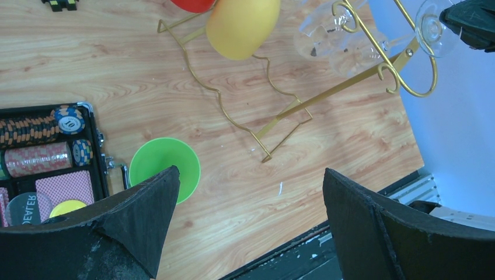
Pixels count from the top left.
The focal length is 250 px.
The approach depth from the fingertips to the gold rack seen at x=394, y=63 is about 156 millimetres.
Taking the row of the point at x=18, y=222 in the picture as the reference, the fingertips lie above it.
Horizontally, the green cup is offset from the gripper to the left.
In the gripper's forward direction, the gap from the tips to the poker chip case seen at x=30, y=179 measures 101 millimetres.
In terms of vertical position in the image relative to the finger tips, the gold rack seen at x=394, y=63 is further up.
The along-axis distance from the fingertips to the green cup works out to 113 millimetres.
